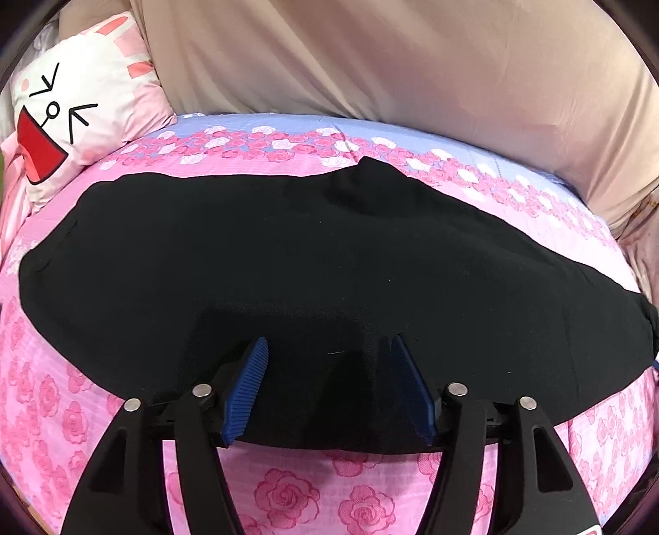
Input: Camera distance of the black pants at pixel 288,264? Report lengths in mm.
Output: 158 millimetres.
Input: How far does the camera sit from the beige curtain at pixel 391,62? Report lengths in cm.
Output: 28.6 centimetres.
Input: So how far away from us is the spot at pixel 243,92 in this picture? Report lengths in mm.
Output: 381 millimetres.
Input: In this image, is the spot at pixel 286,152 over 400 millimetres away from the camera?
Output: No.
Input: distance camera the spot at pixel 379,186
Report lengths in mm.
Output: 210 millimetres.
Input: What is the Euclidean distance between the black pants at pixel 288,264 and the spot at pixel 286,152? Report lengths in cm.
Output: 22.2 centimetres.
